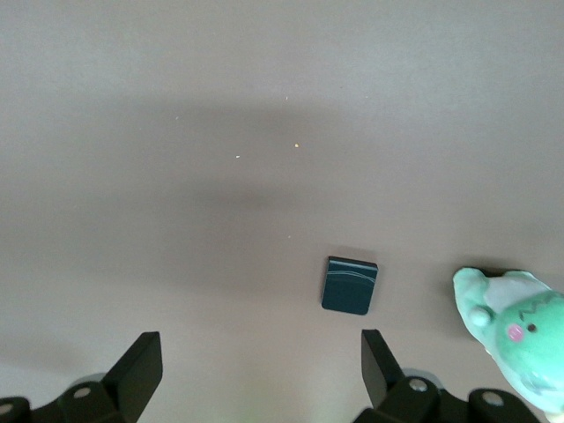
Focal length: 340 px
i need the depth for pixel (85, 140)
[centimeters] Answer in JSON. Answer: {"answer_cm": 50.0}
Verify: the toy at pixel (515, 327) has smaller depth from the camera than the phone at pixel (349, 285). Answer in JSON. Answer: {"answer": true}
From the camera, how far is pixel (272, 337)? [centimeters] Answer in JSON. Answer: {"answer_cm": 57.0}
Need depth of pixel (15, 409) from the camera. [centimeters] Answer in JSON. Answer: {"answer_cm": 9.5}
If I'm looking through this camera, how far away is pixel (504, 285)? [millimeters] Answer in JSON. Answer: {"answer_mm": 415}
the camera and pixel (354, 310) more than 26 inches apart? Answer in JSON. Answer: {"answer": false}
